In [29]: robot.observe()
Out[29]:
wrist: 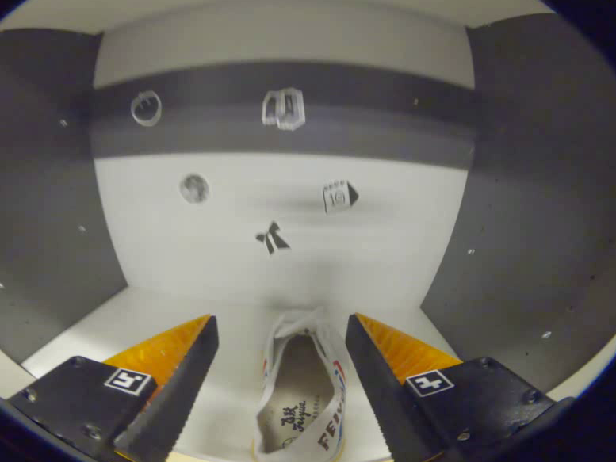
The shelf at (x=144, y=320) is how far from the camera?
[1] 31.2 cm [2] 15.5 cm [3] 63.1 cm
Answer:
[1]
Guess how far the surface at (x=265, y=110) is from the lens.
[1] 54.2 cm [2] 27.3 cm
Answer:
[2]
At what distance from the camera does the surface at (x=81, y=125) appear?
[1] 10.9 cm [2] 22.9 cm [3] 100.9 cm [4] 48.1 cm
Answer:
[2]
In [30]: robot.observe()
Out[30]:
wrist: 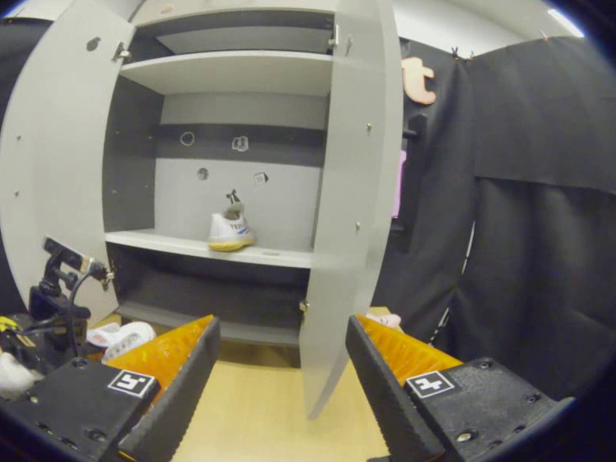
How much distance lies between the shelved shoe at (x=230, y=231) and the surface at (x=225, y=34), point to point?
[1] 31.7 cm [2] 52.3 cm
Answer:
[2]
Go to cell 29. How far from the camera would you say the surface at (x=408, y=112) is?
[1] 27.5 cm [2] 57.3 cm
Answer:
[1]
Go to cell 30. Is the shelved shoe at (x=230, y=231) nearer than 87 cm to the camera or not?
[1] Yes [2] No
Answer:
[1]
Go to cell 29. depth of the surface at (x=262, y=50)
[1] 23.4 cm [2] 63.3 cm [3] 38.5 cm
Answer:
[1]
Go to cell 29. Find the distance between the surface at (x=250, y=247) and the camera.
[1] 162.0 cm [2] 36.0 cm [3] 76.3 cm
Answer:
[2]
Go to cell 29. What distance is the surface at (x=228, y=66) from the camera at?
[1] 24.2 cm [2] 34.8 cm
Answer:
[1]
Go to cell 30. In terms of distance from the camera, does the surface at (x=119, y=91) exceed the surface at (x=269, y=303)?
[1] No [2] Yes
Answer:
[1]
